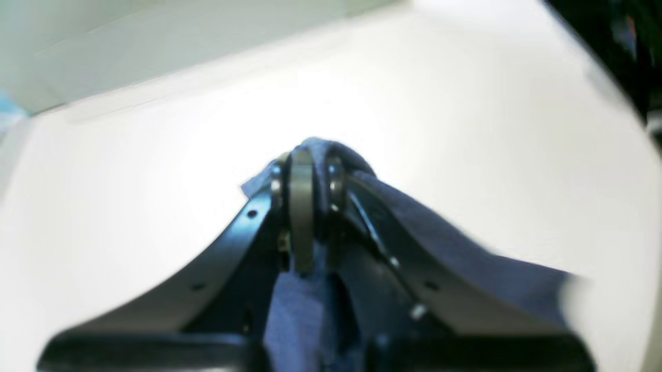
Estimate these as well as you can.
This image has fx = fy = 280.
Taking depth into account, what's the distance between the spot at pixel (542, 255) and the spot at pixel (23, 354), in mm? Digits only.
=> 541
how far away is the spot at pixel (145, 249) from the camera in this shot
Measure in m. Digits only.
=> 0.335
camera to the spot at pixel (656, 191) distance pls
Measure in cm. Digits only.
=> 27.2
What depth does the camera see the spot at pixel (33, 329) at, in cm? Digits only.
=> 30.6
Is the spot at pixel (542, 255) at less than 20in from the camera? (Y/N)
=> Y.
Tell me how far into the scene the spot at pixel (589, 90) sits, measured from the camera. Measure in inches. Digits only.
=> 13.3
